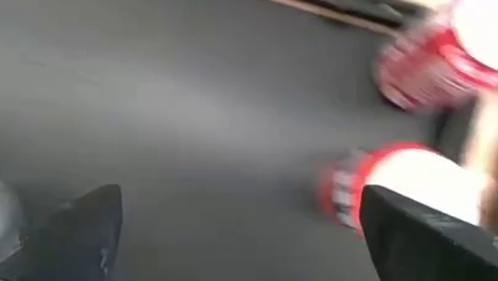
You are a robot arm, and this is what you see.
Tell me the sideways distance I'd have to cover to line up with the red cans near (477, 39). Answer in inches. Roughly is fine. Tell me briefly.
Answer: Roughly 6 inches right for the red cans near (477, 39).
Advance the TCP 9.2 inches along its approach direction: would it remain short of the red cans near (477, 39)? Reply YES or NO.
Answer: NO.
